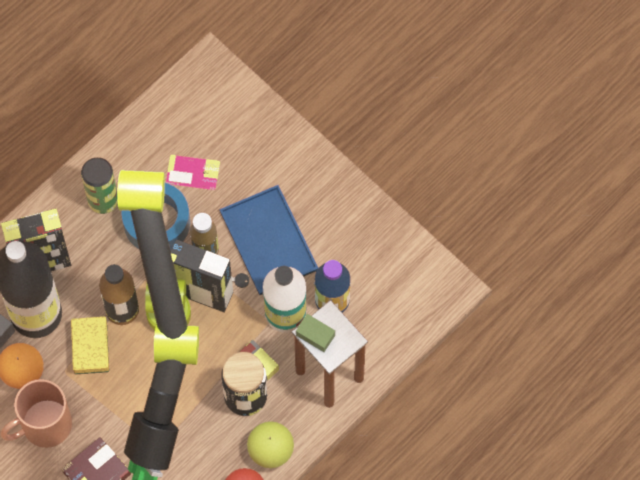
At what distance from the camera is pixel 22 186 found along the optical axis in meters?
5.376

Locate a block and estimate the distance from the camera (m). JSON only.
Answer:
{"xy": [315, 333], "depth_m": 4.103}

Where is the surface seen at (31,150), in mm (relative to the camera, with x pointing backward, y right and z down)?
(-5403, -601, -186)

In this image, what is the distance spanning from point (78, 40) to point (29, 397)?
141.4 cm

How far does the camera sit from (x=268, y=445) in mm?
4205

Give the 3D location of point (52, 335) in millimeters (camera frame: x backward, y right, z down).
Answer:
(-4344, -448, 160)

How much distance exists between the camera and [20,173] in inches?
212.03

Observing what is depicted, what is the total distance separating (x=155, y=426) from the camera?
3.803m

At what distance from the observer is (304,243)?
438.7 cm

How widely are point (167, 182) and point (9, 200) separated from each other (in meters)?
1.003

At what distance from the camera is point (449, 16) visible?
5508 mm

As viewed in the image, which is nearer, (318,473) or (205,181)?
(205,181)

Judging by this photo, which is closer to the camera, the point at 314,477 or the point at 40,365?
the point at 40,365

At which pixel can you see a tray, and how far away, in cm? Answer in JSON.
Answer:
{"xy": [267, 235], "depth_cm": 440.2}

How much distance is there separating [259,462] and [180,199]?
47.8 cm

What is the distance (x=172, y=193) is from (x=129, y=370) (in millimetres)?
309

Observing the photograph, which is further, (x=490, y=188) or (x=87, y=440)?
(x=490, y=188)

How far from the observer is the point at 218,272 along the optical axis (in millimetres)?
4204

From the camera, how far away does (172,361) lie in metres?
3.796
